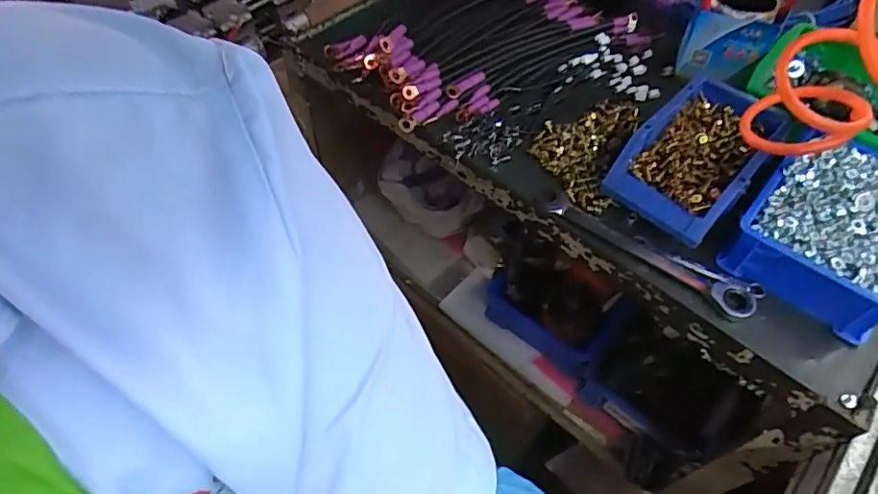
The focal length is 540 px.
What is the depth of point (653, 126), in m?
0.54
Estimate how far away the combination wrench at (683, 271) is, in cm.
54.4
